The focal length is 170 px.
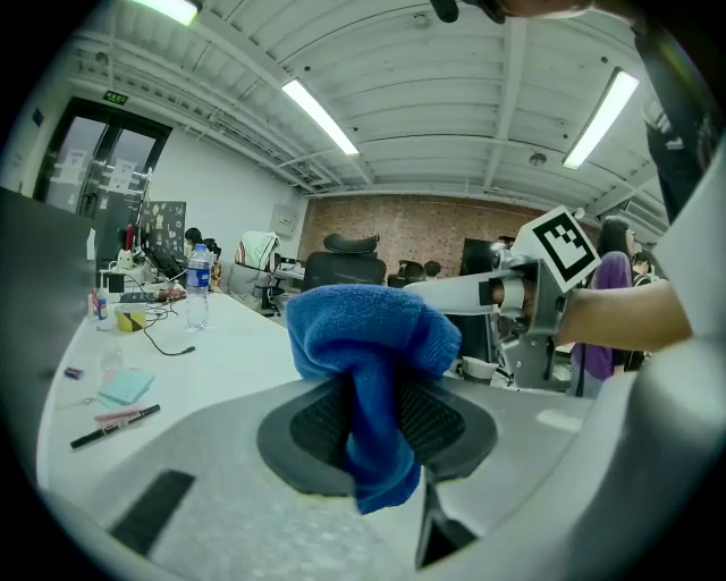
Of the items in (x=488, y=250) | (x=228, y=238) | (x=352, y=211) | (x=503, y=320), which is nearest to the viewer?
(x=503, y=320)

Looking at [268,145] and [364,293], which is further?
[268,145]

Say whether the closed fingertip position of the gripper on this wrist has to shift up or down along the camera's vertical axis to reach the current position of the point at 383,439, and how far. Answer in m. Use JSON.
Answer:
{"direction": "down", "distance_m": 0.037}

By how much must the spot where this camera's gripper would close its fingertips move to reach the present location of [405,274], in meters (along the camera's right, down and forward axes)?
(0.321, -0.173, 1.351)

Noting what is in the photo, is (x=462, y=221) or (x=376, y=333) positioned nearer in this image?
(x=376, y=333)

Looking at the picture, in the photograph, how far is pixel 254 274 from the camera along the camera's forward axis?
149.7 cm

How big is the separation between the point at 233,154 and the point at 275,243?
2.263 m

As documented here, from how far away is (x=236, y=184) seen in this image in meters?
2.266

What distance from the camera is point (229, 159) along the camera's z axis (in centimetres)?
200.1

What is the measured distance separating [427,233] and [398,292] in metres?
2.898

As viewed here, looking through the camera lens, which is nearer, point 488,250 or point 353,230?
point 488,250

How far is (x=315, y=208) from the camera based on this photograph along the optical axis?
11.735ft

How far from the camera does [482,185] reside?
223.3cm

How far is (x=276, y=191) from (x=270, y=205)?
1.123ft

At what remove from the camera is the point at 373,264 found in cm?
88.0

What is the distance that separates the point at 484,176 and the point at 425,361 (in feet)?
10.195

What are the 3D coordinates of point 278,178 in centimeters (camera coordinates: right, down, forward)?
(-181.7, -223.2, 292.7)

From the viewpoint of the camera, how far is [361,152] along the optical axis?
91.55 inches

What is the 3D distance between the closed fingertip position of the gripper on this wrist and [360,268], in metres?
0.807

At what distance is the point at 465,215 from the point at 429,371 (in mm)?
3058

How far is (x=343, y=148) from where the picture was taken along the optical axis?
1.802 metres

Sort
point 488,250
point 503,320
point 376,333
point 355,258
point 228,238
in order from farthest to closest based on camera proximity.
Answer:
point 228,238
point 488,250
point 355,258
point 503,320
point 376,333

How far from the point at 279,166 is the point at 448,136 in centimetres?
275.4

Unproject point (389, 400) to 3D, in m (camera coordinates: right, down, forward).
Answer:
(0.012, 0.062, 0.085)

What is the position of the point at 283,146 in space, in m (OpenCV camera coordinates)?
(-1.290, -2.156, 2.024)

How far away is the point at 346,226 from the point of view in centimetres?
323.8

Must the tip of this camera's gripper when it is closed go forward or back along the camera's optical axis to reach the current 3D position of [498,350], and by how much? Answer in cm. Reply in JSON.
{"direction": "forward", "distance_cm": 5.0}
